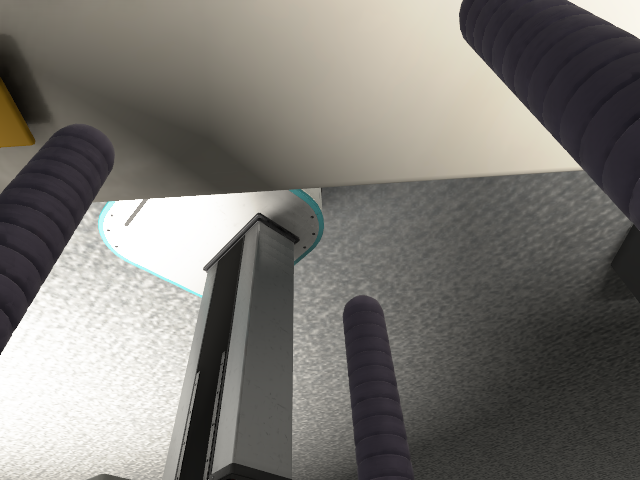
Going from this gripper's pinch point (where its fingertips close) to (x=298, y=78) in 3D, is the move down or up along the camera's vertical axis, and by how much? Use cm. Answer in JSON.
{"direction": "up", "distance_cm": 12.5}

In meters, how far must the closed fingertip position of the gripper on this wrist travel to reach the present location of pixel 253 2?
0.271

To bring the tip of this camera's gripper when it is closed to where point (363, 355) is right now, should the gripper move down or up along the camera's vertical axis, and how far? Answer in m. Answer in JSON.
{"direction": "down", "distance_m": 0.063}

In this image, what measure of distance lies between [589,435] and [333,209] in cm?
249.8

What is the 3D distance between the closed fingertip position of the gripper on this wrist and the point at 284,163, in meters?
0.313

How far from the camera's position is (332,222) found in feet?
4.791

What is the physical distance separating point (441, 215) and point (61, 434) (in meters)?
2.421

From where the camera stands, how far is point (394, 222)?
1.471 meters

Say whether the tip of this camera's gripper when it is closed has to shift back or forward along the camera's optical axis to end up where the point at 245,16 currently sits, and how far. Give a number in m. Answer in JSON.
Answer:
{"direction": "forward", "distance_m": 0.211}

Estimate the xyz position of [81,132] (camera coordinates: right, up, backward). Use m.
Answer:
(-0.064, 0.029, -0.115)

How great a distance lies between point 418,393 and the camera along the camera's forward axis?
226.9 centimetres

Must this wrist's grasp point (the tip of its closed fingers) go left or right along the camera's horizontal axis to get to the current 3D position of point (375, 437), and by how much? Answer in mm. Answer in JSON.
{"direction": "right", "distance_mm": 20}

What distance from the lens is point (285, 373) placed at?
837 millimetres

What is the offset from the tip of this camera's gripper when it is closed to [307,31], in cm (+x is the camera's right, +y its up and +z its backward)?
(-0.7, 15.4, -22.1)

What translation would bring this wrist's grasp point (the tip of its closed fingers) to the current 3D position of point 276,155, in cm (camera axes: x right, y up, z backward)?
(-4.1, 6.5, -29.9)

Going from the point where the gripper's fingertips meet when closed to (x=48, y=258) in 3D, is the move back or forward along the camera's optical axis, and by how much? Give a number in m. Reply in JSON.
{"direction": "back", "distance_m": 0.048}

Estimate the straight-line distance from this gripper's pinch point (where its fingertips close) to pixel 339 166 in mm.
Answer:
316

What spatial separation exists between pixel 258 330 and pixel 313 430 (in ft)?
6.254

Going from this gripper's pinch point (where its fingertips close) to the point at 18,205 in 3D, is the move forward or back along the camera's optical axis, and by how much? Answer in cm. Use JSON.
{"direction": "back", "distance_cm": 4.9}

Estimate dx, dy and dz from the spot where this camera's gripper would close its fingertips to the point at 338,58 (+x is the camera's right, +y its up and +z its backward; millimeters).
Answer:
(19, 138, -236)
